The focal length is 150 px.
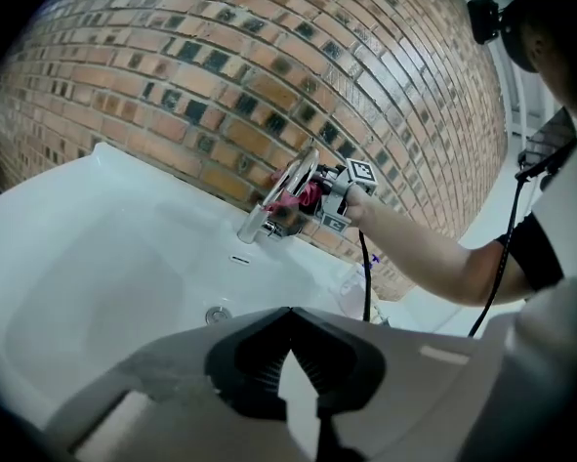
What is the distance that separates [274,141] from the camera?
1.042 feet

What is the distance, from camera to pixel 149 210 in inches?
10.21

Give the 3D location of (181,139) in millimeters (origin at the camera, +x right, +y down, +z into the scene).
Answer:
(-254, -220, 269)

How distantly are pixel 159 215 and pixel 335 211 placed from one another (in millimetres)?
384

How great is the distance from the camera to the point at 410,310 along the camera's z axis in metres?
0.872

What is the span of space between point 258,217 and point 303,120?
255 millimetres

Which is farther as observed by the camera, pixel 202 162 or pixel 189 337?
pixel 202 162

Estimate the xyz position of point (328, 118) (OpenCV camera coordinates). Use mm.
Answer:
(99, -274, 303)

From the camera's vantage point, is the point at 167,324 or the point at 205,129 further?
the point at 205,129

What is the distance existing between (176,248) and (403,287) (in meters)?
1.259

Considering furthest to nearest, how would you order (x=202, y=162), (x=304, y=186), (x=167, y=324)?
(x=202, y=162), (x=167, y=324), (x=304, y=186)

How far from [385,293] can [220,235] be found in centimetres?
102.2

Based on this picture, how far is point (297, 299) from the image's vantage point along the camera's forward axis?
0.380m

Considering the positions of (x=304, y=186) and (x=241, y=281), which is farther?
(x=241, y=281)

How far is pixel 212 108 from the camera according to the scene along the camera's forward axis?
25.0 centimetres

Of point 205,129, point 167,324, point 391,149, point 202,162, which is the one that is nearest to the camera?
point 167,324

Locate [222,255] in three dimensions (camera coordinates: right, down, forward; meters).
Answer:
(-0.154, 0.057, 0.322)

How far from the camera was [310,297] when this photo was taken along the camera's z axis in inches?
15.94

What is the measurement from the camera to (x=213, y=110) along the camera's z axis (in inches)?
9.98

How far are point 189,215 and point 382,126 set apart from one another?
0.564 meters

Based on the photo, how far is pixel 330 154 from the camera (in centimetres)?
35.5

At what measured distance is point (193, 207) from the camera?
0.329 m

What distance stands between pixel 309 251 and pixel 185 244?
0.371m
